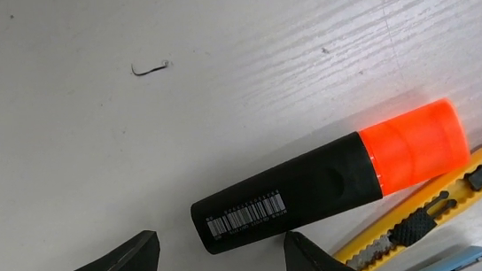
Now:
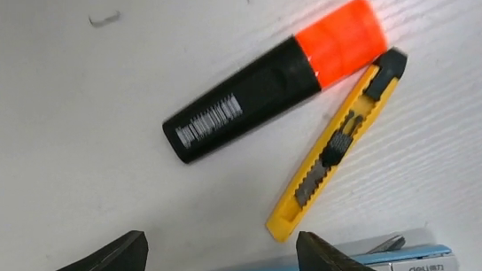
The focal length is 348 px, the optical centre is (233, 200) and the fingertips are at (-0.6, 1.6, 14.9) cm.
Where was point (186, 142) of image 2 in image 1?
[216, 234]
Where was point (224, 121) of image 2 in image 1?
[264, 218]
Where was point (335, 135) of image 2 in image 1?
[415, 213]
